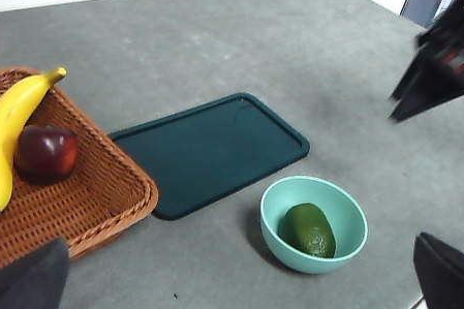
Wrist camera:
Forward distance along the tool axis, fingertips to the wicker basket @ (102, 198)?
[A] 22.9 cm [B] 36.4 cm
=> [B] 36.4 cm
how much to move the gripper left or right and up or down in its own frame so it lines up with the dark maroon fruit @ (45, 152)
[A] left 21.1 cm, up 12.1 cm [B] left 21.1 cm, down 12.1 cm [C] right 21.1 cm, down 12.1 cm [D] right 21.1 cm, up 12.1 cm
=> [B] left 21.1 cm, down 12.1 cm
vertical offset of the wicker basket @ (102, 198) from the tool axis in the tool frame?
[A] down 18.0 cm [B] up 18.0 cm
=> [A] down 18.0 cm
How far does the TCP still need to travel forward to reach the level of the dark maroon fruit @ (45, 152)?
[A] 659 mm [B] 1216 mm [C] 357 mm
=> [C] 357 mm
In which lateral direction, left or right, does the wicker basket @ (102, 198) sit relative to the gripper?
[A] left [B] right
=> [A] left
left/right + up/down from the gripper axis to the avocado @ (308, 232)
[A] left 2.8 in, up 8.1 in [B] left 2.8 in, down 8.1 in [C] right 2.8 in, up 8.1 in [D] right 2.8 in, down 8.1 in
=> [D] right 2.8 in, down 8.1 in
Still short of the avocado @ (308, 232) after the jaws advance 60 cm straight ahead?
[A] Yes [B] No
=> [B] No
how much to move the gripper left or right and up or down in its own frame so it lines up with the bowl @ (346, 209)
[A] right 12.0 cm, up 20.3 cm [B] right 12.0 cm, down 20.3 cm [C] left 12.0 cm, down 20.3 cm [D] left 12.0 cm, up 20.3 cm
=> [B] right 12.0 cm, down 20.3 cm
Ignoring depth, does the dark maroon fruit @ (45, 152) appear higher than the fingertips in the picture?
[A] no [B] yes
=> [B] yes
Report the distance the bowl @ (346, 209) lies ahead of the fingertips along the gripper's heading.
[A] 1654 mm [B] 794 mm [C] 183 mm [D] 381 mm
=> [D] 381 mm
